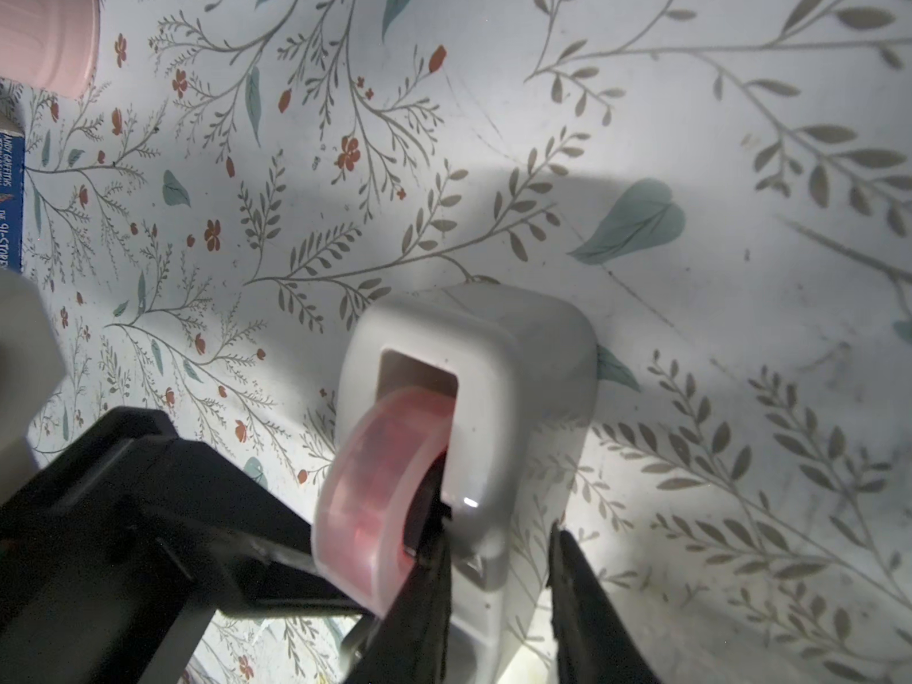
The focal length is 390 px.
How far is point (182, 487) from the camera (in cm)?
11.0
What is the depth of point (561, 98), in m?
0.117
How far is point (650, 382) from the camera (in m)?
0.112
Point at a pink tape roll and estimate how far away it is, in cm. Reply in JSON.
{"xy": [395, 446], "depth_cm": 8.5}
